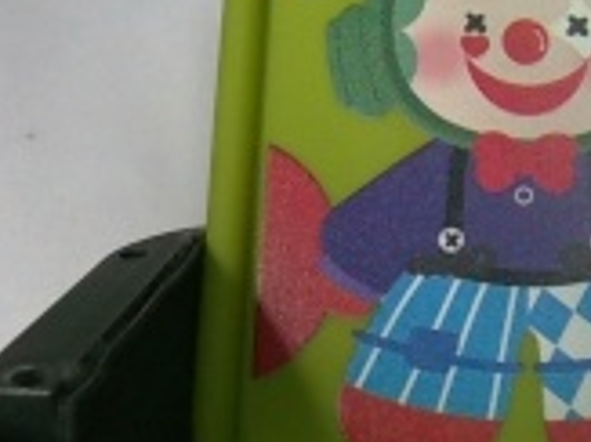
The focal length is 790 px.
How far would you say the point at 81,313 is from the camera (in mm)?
71

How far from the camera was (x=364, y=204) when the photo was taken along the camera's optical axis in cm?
8.5

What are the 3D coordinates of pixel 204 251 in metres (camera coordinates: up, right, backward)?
(-0.003, -0.009, -0.086)

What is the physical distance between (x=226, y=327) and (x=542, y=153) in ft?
0.12

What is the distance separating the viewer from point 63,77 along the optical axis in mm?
118

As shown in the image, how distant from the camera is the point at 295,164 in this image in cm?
8.7

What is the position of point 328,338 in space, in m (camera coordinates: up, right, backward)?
(-0.012, 0.004, -0.082)

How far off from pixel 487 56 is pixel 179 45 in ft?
0.16

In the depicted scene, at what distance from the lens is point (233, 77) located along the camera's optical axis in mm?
90

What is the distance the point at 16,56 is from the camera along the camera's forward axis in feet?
0.39

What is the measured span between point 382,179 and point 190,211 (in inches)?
1.35

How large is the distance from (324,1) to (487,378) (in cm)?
4.6

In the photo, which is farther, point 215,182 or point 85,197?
point 85,197

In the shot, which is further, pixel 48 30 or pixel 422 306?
pixel 48 30

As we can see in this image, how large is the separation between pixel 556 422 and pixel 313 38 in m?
0.05

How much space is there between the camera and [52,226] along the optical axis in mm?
113

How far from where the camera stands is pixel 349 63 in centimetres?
8.9

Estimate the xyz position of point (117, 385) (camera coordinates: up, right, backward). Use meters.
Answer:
(-0.013, -0.014, -0.067)

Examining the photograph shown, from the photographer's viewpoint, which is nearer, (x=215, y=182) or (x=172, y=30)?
(x=215, y=182)

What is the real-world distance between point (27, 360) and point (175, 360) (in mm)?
17

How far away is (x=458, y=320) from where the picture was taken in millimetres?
80
